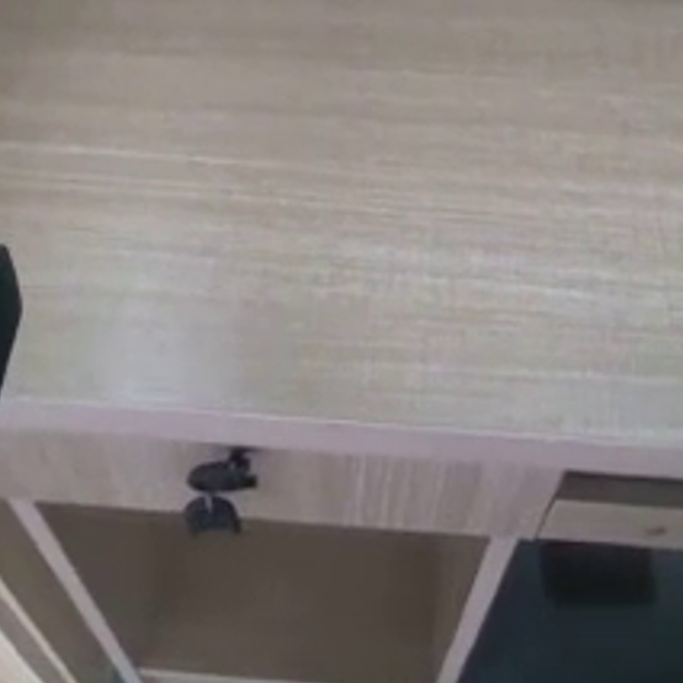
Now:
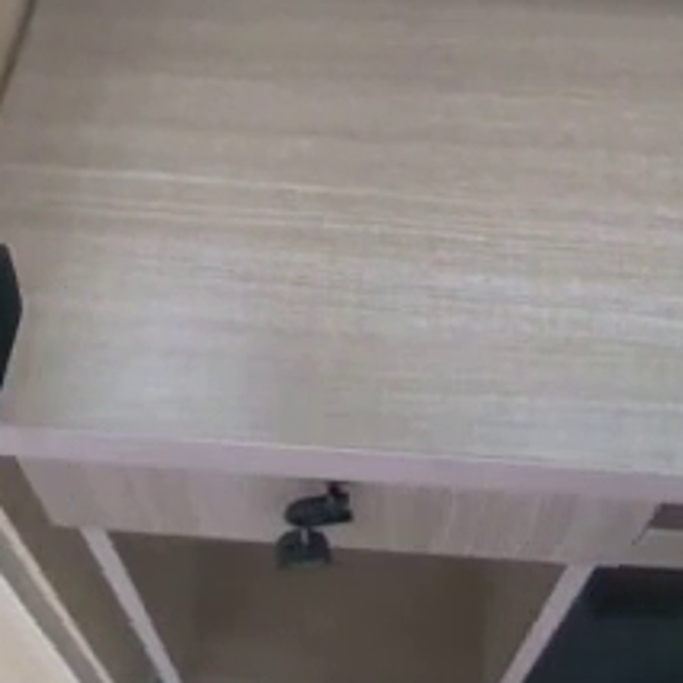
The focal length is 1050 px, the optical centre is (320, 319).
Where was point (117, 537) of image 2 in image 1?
[45, 509]
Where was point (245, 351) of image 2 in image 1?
[147, 318]
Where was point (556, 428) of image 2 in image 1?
[448, 394]
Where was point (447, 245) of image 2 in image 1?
[353, 217]
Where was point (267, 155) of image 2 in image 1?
[181, 129]
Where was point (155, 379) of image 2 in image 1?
[57, 345]
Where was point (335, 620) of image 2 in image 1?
[288, 605]
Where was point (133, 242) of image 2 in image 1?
[43, 212]
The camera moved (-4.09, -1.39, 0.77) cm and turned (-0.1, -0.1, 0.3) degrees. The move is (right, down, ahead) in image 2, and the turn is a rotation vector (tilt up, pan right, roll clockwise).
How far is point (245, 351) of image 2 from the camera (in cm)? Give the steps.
Same point in image 1: (147, 318)
Lens distortion: small
Without the rotation = (147, 318) rotated by (0.1, 0.1, -0.3) degrees = (149, 317)
Disparity in x = 149 − 245 = -96 px
Pixels from centre = 149 − 320 = -171 px
Depth = (focal length × move right − pixels from centre × move ahead) ÷ disparity = (1050 × (-4.09) − (-171) × 0.77) ÷ (-96) = (-4294.5 − (-131.67)) ÷ (-96) = -4162.83 ÷ (-96) = 43.4 cm
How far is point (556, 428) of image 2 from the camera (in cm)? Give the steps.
Same point in image 1: (448, 394)
Lens distortion: small
Without the rotation = (448, 394) rotated by (0.1, 0.1, -0.3) degrees = (450, 391)
Disparity in x = 450 − 556 = -106 px
Pixels from centre = 450 − 320 = 130 px
Depth = (focal length × move right − pixels from centre × move ahead) ÷ disparity = (1050 × (-4.09) − 130 × 0.77) ÷ (-106) = (-4294.5 − 100.1) ÷ (-106) = -4394.6 ÷ (-106) = 41.5 cm
